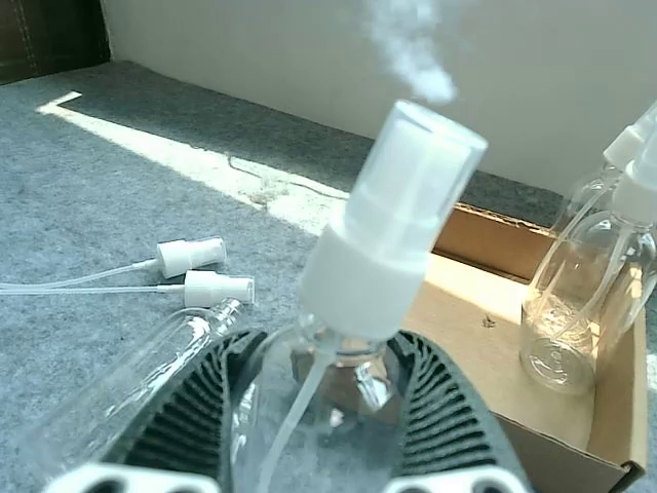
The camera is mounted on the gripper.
Of the point at (153,289) and the point at (247,435), which one is farther from the camera?
=> the point at (153,289)
In terms of distance from the camera, by what margin does the point at (591,361) exceed the point at (310,305) (cm)?
=> 17.6 cm
Tell me the distance between the point at (310,305) and the point at (145,149). Measure in cm.
=> 42.4 cm
Range to the point at (394,158) (cm)?
=> 7.8 cm
